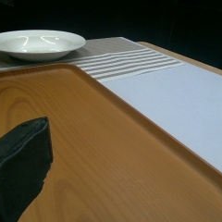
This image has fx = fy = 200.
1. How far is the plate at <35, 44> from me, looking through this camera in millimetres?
522 mm
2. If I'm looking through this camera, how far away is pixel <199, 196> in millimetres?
169 mm
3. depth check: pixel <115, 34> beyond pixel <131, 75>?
Yes
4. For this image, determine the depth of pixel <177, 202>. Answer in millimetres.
164 mm
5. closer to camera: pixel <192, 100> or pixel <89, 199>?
Pixel <89, 199>
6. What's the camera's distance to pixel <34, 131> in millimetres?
72 mm
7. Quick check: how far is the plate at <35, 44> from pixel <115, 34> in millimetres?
573 mm
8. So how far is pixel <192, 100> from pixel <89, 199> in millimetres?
242 mm
